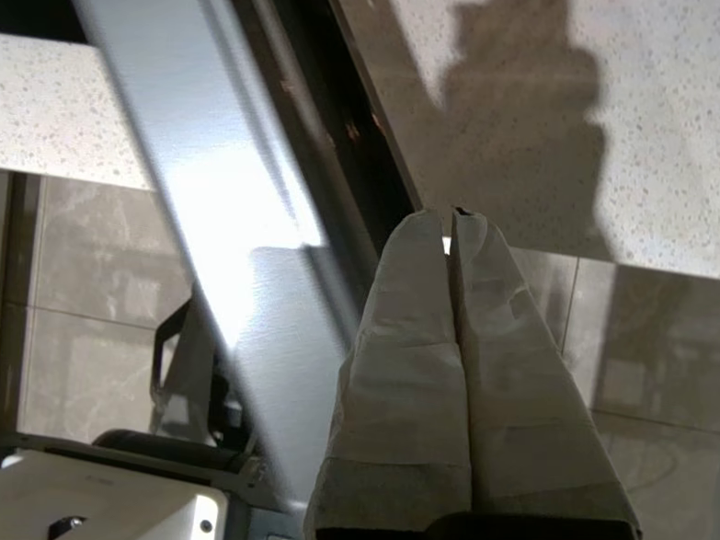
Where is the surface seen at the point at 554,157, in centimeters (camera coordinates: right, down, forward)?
(12.8, -7.4, 38.3)

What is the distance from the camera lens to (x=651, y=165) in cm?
37.0

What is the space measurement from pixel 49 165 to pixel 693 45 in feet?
1.51

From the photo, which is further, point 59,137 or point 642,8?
point 59,137

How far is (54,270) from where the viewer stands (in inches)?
52.74

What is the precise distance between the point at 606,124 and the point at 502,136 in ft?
0.22

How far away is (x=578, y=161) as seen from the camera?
0.38 m

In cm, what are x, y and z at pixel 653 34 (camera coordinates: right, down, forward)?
(18.5, -14.9, 36.2)

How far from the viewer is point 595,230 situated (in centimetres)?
38.1

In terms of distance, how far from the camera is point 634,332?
0.39m

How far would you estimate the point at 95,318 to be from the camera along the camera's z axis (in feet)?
4.38

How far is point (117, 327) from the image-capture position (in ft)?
4.36

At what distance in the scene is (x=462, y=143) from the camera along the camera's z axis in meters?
0.40

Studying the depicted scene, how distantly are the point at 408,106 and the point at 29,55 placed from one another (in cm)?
29.4

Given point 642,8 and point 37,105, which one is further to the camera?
point 37,105

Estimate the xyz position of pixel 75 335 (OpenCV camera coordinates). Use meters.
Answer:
(-0.636, 0.146, 1.346)

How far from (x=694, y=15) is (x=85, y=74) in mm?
424

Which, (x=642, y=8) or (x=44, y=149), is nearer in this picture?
(x=642, y=8)

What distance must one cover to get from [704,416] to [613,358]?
0.07m

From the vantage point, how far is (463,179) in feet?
1.30

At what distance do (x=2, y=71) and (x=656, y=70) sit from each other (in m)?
0.47
